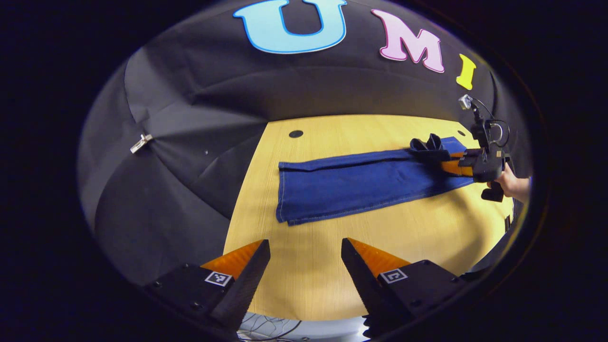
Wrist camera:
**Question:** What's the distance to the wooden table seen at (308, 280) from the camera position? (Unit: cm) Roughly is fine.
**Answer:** Somewhere near 21 cm.

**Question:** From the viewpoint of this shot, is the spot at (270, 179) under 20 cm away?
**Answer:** no

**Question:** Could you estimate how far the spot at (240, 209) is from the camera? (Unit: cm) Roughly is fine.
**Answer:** The depth is 33 cm.

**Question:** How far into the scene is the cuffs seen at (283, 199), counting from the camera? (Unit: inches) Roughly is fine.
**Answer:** Approximately 13 in.

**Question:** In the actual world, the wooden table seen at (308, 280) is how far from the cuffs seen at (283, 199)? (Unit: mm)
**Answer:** approx 206 mm

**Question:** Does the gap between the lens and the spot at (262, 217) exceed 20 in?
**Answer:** no

